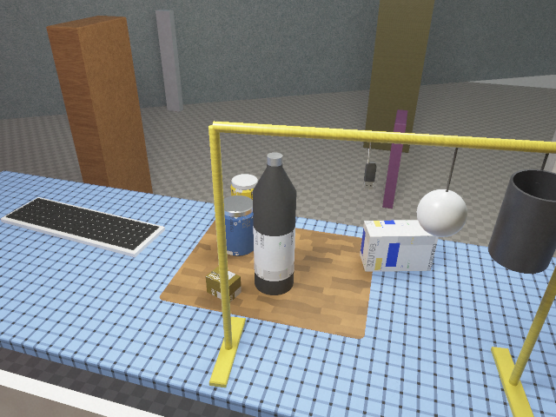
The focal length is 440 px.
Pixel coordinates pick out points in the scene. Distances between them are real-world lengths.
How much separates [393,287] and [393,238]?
0.363 ft

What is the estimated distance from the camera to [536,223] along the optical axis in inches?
21.03

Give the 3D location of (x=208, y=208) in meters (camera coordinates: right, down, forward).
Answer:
(-0.203, -0.001, 1.289)

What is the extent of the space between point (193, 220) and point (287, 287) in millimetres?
390

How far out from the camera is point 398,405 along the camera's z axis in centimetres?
74.0

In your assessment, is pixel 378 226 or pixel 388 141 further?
pixel 378 226

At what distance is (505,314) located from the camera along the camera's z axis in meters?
0.926

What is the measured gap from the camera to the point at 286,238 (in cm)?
90.1

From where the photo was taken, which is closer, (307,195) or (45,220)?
(45,220)

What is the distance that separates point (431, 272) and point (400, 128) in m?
1.367

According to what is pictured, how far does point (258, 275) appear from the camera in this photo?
960 millimetres

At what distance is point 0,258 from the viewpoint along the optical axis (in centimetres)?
107.4

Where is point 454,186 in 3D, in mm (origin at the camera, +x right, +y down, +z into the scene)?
(1091, -137, 2745)

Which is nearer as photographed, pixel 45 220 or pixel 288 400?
pixel 288 400

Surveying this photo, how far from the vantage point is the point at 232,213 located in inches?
40.36

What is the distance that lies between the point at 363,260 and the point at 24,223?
88.9 centimetres

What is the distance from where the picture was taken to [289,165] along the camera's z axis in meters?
2.984
